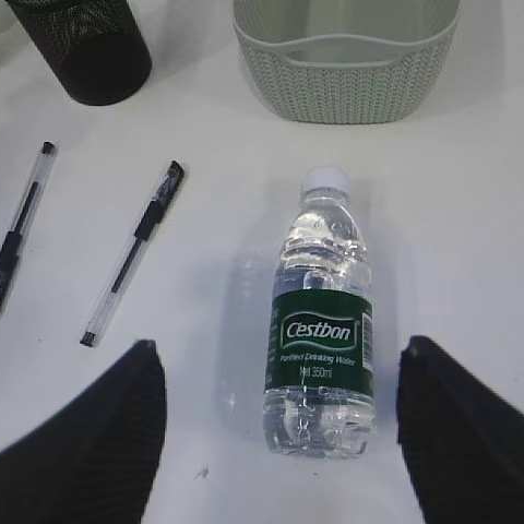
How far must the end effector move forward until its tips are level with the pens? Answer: 0.271 m.
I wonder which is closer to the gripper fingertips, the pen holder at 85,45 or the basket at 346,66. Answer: The basket.
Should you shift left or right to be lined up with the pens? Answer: Left.
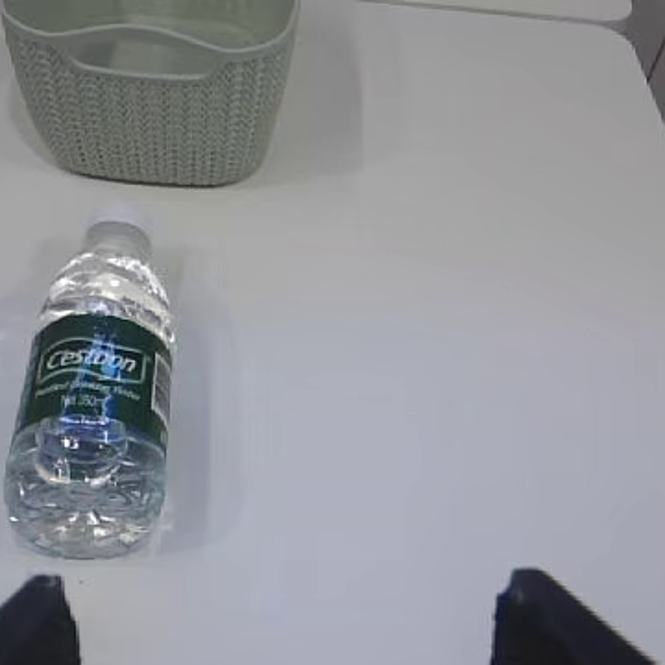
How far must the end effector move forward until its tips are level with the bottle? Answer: 0.211 m.
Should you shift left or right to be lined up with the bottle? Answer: Left.
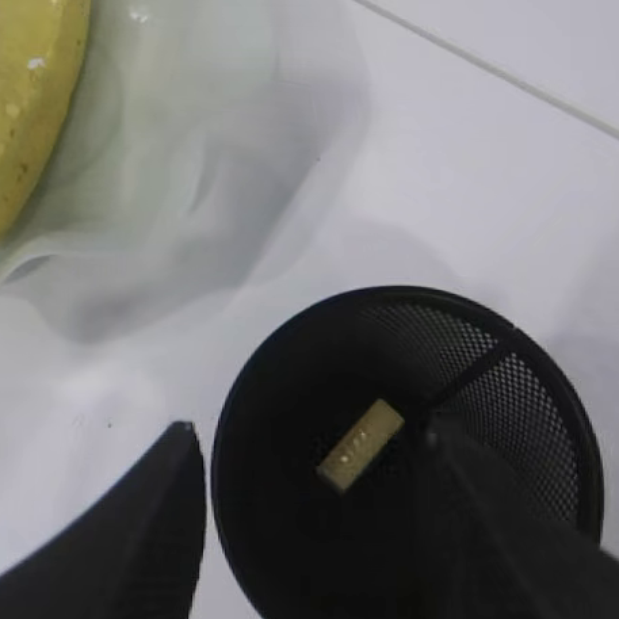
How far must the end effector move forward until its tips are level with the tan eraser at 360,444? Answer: 0.082 m.
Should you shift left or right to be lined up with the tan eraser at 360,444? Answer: Right.
